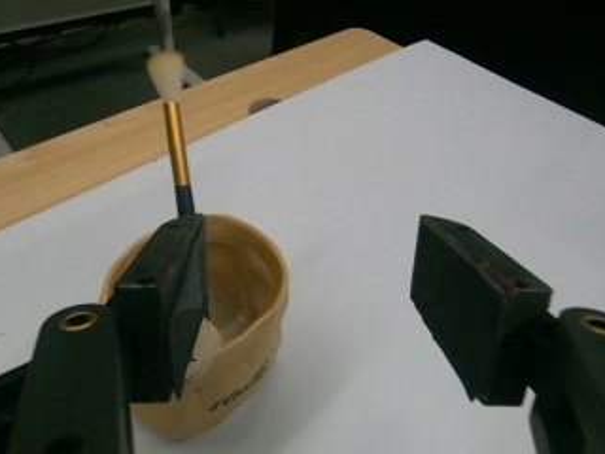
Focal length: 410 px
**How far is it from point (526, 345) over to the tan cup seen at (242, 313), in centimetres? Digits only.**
16.9

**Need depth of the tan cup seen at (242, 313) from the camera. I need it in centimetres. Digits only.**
22.5

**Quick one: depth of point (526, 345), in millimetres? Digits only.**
75

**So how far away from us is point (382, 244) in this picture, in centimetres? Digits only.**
30.0

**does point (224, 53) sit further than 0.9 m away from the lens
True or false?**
True.

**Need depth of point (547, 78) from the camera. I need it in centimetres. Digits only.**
70.1

